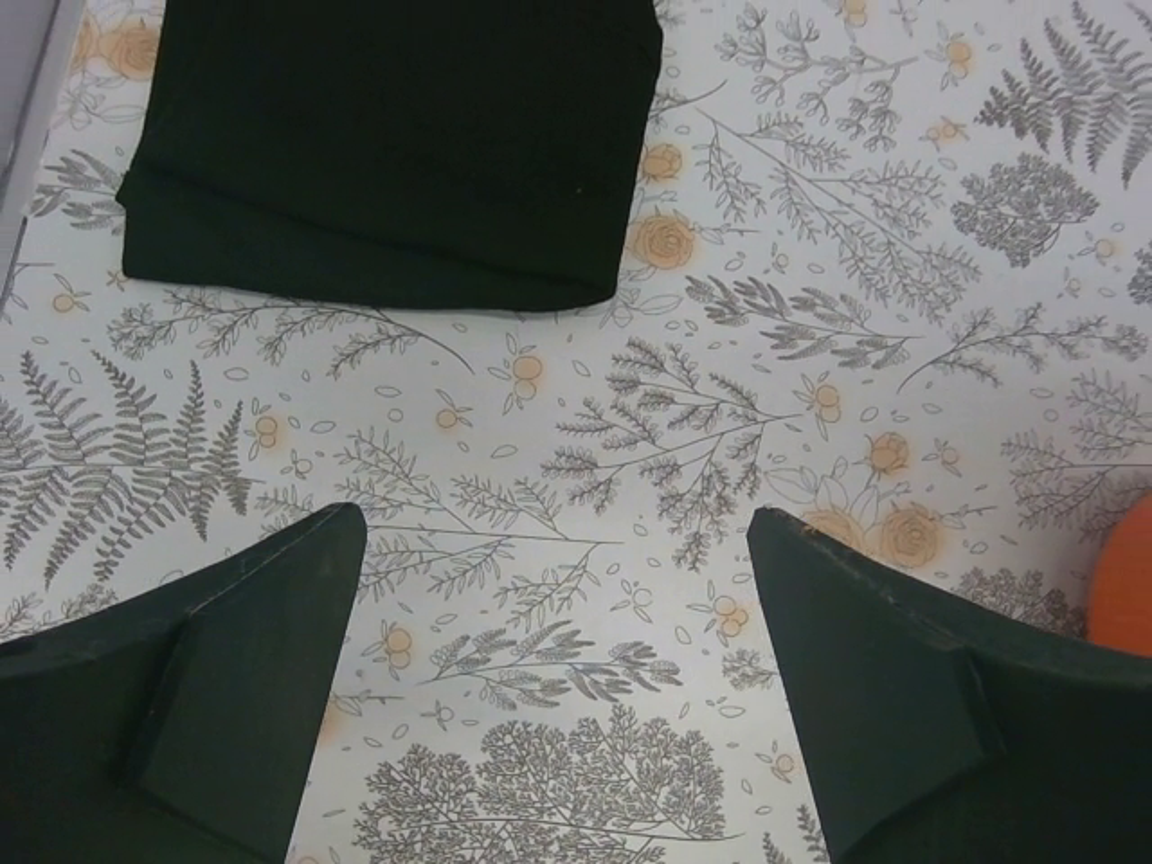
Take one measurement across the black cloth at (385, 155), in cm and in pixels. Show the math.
True size ≈ 22.1 cm
Endpoints: (135, 155), (638, 155)
Size in the image = 638 - 135 = 503 px
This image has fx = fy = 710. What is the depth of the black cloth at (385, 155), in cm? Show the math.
Distance = focal length · true size / size in the image = 710 · 22.1 / 503 = 31.2 cm
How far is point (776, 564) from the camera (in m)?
0.135
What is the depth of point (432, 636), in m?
0.302
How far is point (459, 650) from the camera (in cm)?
30.2
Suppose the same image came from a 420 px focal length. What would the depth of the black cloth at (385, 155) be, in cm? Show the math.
Distance = focal length · true size / size in the image = 420 · 22.1 / 503 = 18.5 cm
